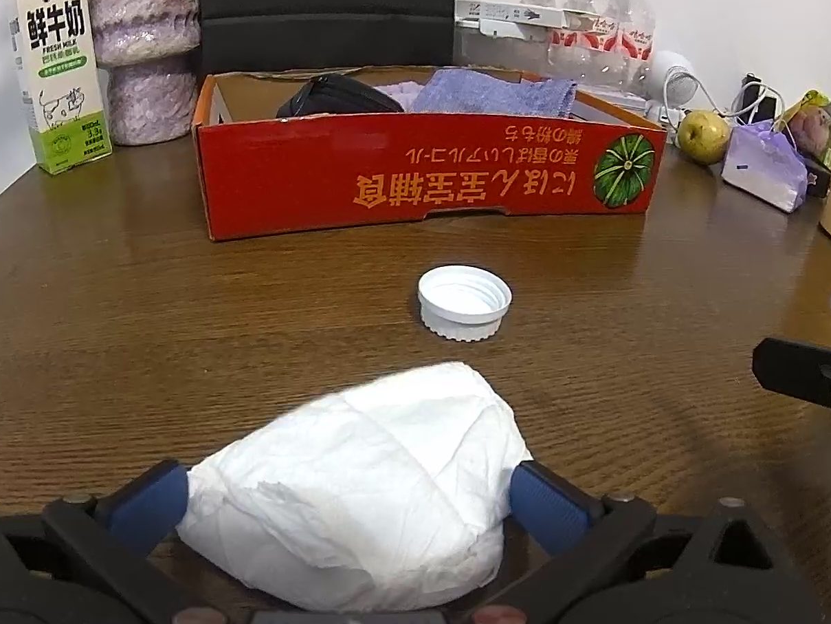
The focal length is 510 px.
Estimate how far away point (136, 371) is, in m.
0.20
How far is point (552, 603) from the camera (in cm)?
6.2
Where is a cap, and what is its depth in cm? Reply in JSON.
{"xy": [462, 300], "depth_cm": 21.3}
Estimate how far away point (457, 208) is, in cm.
30.8
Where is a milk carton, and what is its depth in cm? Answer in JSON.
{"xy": [50, 9], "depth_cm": 33.8}
